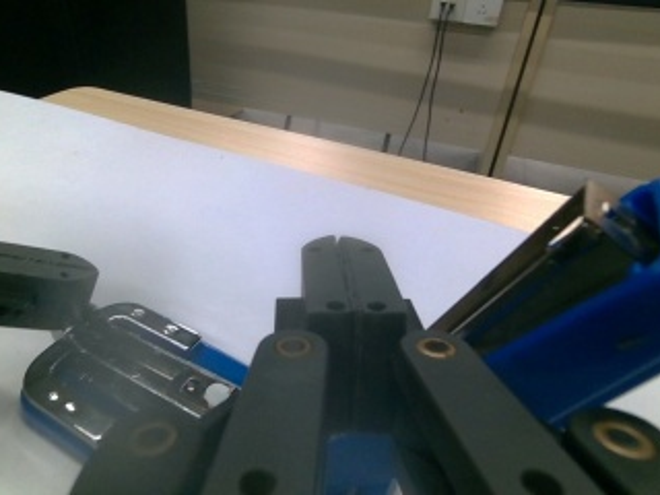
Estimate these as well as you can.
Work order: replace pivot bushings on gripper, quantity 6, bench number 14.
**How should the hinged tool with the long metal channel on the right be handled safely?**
Hold its body, avoiding the hinge

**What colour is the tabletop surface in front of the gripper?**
White, slightly bluish

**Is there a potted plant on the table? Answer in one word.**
No

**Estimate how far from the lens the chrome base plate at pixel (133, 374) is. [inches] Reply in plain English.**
It's roughly 5.5 inches from the lens.

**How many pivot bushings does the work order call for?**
6 bushings

